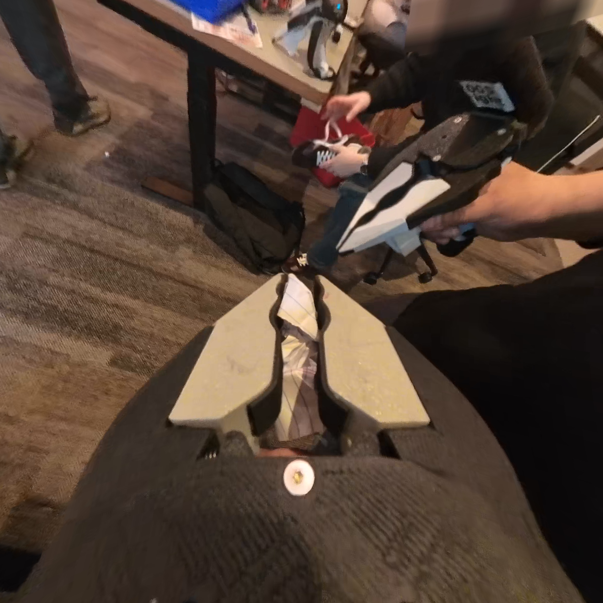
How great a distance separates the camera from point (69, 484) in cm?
71.4

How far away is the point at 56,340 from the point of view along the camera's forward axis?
0.844 meters

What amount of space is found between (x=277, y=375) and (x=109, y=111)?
5.972ft

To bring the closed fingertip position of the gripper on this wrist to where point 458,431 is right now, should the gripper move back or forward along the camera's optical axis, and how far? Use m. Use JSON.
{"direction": "back", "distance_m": 0.091}

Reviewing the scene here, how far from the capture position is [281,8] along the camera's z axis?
758mm

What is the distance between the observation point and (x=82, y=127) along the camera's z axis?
1.186 meters

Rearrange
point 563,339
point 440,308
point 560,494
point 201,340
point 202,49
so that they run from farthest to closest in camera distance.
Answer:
point 202,49 > point 440,308 > point 563,339 > point 560,494 > point 201,340

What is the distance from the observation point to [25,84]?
122.2 centimetres

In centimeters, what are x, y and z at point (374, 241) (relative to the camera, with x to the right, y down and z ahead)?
(6.6, -5.5, 22.9)

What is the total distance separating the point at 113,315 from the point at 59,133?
37.77 inches

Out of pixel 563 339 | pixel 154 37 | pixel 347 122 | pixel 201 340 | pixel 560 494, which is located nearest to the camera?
pixel 201 340

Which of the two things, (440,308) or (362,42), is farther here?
(362,42)

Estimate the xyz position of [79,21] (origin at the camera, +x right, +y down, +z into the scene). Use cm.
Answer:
(-133.5, -168.7, 152.4)

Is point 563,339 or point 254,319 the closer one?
point 254,319

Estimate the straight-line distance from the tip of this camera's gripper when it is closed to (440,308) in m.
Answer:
0.214

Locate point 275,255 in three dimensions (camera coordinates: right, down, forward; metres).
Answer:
(-0.115, -0.205, 1.126)

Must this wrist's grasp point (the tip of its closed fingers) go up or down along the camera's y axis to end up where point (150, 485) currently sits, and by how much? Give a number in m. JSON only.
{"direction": "down", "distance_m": 0.052}

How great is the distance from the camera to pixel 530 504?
5.83 inches

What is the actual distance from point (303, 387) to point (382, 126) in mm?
1997

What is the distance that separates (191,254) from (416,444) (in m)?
1.212

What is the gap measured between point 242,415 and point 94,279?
1.185 meters

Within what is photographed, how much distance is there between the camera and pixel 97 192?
1.109m

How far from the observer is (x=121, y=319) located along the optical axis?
931 mm

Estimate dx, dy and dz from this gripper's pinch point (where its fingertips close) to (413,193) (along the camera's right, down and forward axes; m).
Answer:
(0.096, -0.077, 0.063)

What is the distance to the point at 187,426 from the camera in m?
0.063

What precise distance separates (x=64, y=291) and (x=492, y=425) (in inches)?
48.74

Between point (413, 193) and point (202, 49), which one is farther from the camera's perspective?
point (202, 49)
